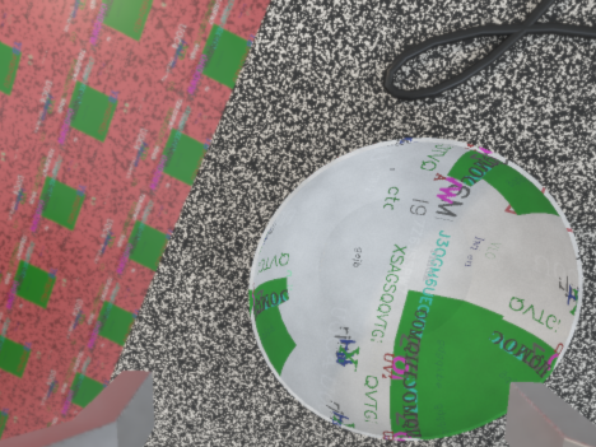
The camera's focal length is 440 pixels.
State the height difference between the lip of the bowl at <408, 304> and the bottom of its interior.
About 4.4 centimetres

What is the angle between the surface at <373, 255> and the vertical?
About 90°

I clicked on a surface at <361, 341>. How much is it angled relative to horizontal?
About 32°

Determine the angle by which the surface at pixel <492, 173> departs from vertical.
About 27°

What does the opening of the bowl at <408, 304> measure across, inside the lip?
About 14.6 centimetres

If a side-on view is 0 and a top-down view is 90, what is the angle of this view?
About 77°

